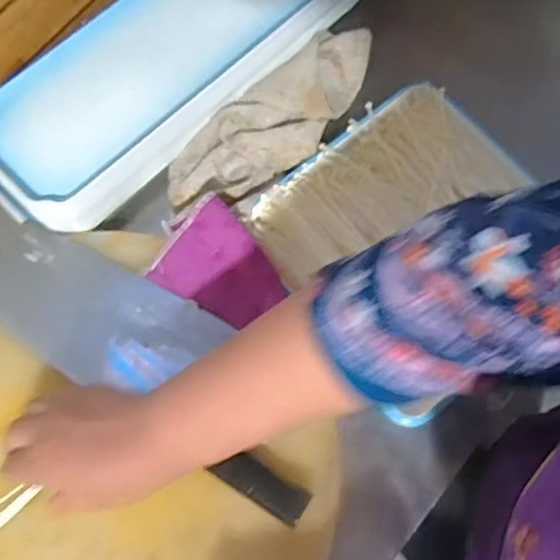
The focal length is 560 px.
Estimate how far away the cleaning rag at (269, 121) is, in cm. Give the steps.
Opposite edges: (169, 202), (371, 50)
Real size ≈ 24.6 cm
Apparent size = √((371 − 169)² + (202 − 50)²) = 253 px
Distance from the camera = focal length × real size ÷ apparent size = 560 × 24.6 ÷ 253 = 54.5 cm
